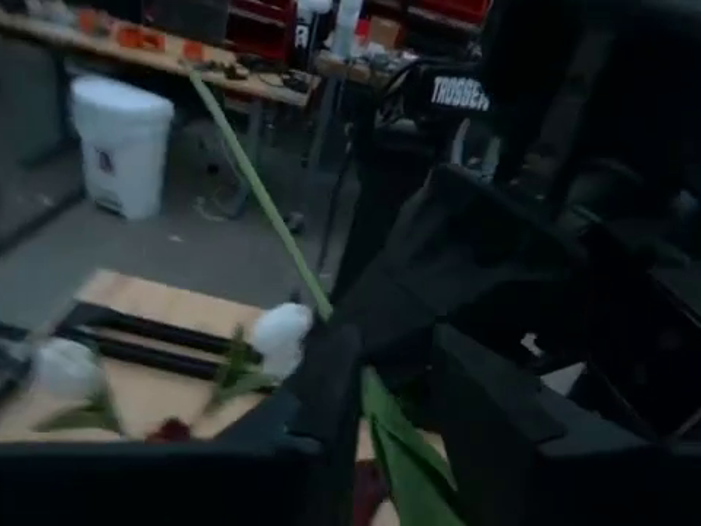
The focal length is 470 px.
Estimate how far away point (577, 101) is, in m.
0.133
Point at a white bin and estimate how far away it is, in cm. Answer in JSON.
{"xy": [121, 114], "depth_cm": 216.6}
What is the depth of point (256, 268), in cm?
242.6
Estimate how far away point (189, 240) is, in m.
2.474
